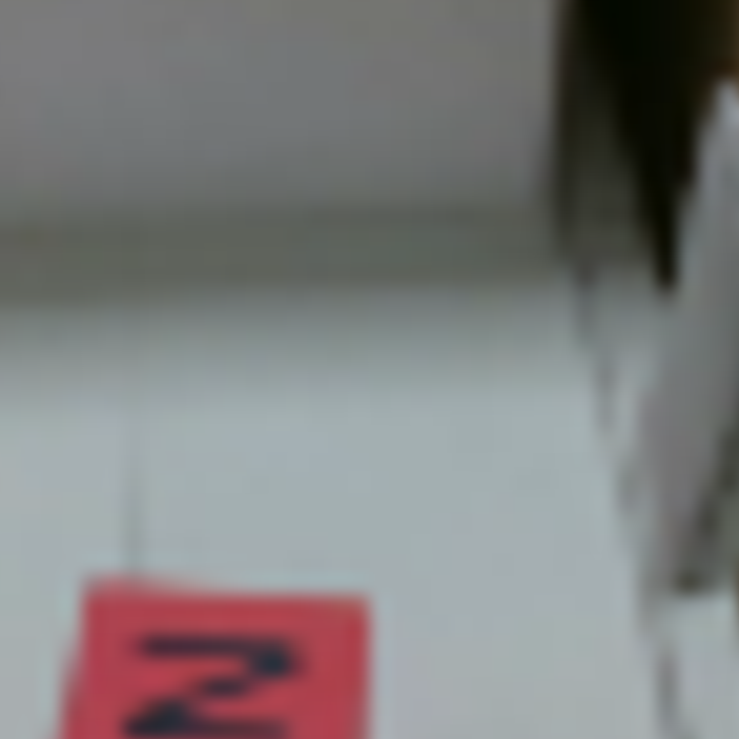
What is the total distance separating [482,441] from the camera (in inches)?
13.01

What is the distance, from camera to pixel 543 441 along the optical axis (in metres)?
0.331

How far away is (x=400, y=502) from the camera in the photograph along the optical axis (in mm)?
320

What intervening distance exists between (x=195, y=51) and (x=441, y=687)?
0.115 m

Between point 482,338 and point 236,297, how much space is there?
0.041 meters

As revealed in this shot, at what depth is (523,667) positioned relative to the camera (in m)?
0.297

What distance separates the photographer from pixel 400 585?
308 mm

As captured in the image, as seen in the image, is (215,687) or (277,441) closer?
(215,687)

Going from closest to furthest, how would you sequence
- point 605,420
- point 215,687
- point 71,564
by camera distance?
point 215,687 < point 71,564 < point 605,420

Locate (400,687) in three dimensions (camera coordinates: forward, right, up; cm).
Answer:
(29.4, 0.4, -4.4)

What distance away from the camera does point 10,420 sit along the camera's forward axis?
13.08 inches

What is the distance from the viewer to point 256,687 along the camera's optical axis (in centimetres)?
25.1

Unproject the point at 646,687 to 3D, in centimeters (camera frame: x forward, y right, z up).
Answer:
(29.5, 3.8, -4.4)

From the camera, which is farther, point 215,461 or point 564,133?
point 564,133

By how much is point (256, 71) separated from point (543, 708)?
0.119 m

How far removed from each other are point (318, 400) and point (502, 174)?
2.31 inches

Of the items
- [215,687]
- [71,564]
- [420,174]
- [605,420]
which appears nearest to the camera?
[215,687]

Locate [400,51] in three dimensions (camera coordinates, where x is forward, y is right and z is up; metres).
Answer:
(0.351, 0.005, 0.051)

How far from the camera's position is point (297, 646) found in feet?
0.840

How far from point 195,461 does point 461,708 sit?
0.061m

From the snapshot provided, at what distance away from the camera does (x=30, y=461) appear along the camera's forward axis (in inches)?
12.82

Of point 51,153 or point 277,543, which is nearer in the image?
point 277,543

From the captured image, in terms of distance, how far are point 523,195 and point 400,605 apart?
95 millimetres
